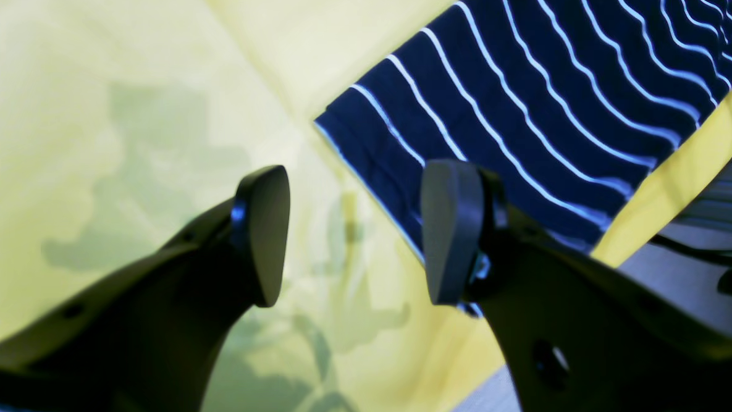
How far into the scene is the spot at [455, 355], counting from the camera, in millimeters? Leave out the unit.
246
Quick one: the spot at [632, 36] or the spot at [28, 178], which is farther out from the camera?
spot at [632, 36]
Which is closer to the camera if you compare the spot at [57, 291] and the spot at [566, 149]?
spot at [57, 291]
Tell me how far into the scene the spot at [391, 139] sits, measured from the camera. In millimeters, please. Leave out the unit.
212
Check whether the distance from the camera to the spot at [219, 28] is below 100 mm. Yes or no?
no
